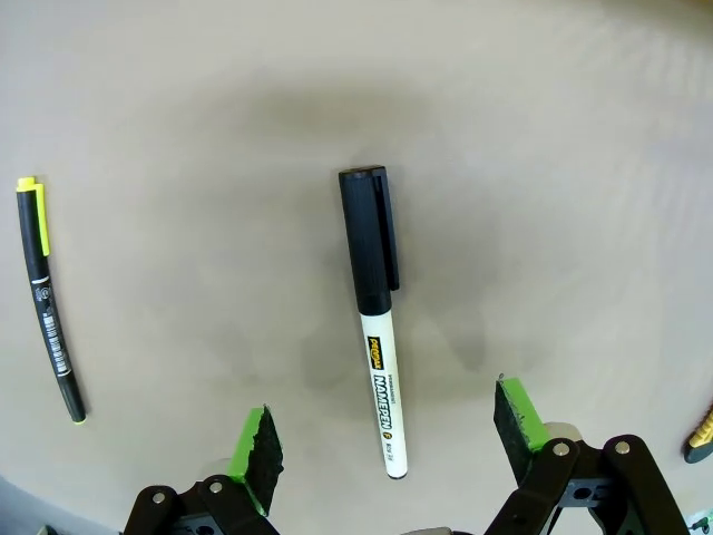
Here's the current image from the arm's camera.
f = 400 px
From pixel <114, 502> to the slim black pen at pixel <48, 299> it is 6.4 inches.
A straight line from the white marker at pixel <373, 334> to the table at pixel <557, 167> would be 3.6 inches long.
From the viewpoint of this photo, pixel <641, 343> is 6.0 inches away.
The vector from pixel <441, 185> to pixel <641, 343> has a length of 4.9 inches.
In this image, the depth of the slim black pen at pixel <48, 299> is roughly 6.0 inches.
The table at pixel <557, 167> is at a depth of 5.2 inches.
